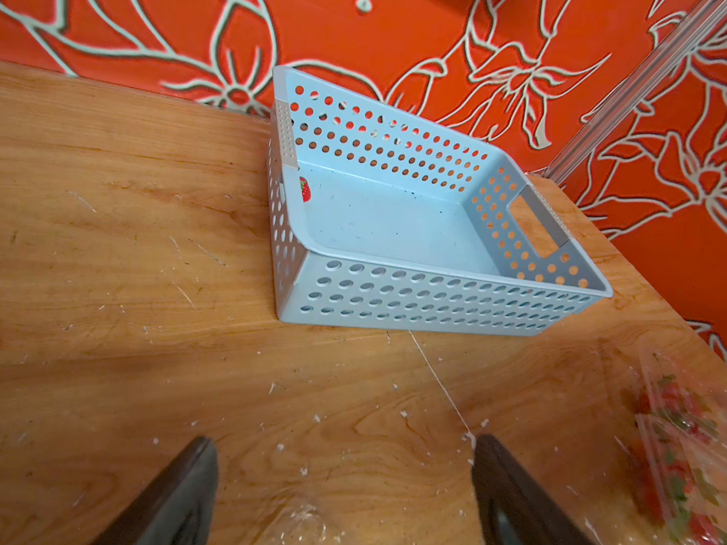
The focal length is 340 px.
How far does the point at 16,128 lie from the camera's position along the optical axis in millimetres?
232

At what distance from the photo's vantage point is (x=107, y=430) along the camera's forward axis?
0.162m

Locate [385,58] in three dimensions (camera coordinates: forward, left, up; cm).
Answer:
(43.2, -2.7, 25.7)

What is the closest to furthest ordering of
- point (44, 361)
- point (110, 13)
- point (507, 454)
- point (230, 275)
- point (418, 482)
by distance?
1. point (507, 454)
2. point (44, 361)
3. point (418, 482)
4. point (230, 275)
5. point (110, 13)

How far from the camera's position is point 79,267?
198 millimetres

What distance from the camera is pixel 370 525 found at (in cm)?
19.2

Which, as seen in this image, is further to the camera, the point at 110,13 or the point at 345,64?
the point at 345,64

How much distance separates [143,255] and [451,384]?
0.785ft

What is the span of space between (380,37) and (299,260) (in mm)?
343

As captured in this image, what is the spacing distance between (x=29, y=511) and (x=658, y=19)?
2.899ft

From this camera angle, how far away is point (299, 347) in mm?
235

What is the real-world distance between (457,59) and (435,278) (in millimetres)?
376

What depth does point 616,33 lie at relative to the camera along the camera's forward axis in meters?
0.554

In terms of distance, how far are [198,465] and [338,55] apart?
43.2 centimetres

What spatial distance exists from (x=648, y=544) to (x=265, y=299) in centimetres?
32.5

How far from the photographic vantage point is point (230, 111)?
397 millimetres

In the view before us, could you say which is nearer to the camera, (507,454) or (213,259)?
(507,454)

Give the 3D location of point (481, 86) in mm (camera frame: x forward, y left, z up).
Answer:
(528, -180, 267)

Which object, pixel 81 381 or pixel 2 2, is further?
pixel 2 2

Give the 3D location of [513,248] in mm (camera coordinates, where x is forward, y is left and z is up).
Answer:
(398, -167, 27)

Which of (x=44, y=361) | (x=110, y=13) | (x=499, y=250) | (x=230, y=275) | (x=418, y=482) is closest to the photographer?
(x=44, y=361)

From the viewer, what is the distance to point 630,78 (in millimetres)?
642

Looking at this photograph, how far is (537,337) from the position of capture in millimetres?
367
